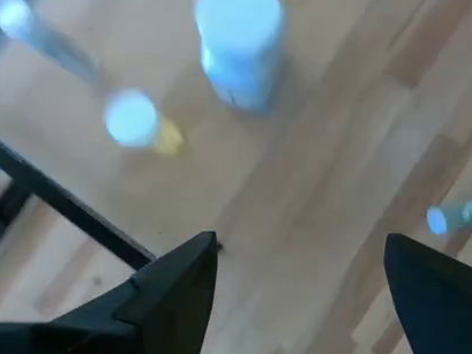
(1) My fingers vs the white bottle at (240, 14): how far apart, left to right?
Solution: left 1 inch
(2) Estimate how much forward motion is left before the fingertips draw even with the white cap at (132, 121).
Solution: 4 inches
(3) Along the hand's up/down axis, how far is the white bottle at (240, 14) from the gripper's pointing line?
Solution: up 3 inches
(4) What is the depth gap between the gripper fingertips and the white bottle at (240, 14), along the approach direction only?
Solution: 3 inches
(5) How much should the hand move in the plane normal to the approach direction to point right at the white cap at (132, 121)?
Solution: left 3 inches, up 1 inch
